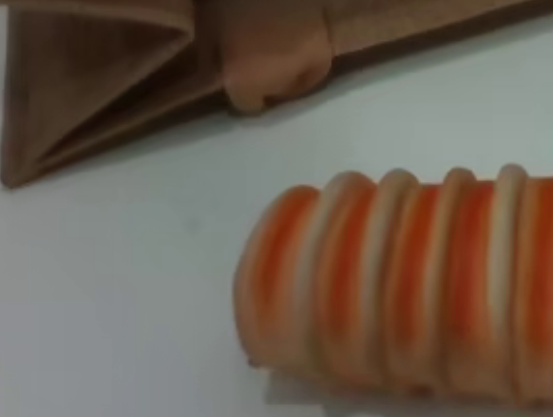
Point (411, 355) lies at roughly 28 centimeters from the camera.
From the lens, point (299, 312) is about 28 centimeters away.
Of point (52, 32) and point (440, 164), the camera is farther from point (52, 32).
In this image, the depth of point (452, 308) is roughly 27 centimeters.
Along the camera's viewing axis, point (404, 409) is 30 centimeters out.
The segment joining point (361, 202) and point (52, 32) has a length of 21 centimeters.
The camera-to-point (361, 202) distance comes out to 30 centimeters.
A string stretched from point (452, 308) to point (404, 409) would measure 4 centimeters.
